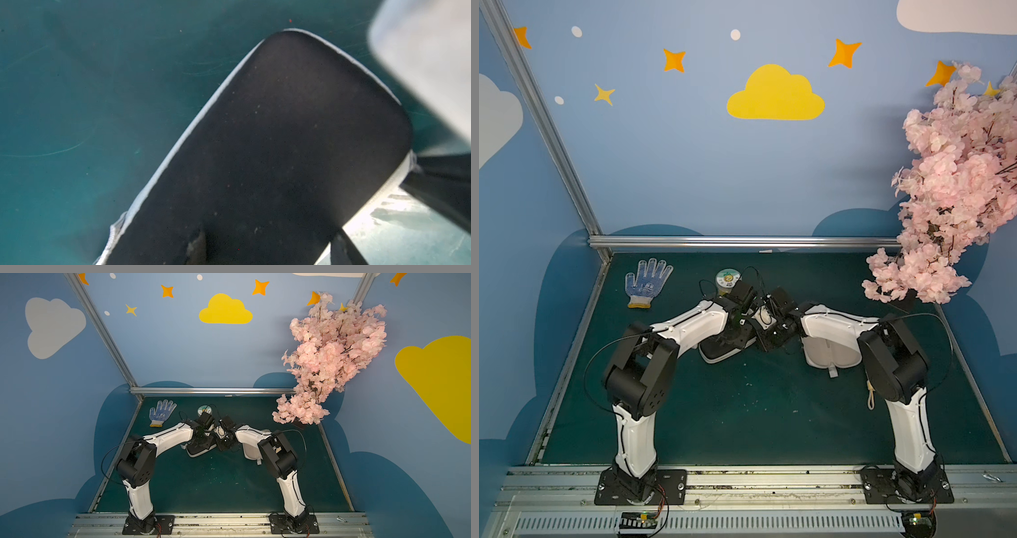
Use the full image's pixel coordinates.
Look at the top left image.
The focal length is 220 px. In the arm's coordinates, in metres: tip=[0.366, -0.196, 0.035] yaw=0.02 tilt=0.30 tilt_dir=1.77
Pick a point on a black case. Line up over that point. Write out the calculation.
Black case: pixel (279, 115)
Spot straight below the gripper: (267, 227)
Offset right in the image ~ 0.006 m
Offset up in the image ~ 0.045 m
Image right, in the arm's axes = (cos(yaw), sin(yaw)) = (cos(0.02), sin(0.02)) = (1.000, 0.020)
Image up, in the arm's axes = (-sin(yaw), cos(yaw)) = (-0.020, 1.000)
Move = offset right * image right + offset up * image up = 0.006 * (1.000, 0.020) + 0.045 * (-0.020, 1.000) = (0.005, 0.045) m
Target = tip + move = (0.366, -0.196) + (0.005, 0.045) = (0.371, -0.151) m
Length of the move = sqrt(0.005**2 + 0.045**2) = 0.045 m
Lined up already (within 0.02 m)? 0.045 >= 0.02, so no
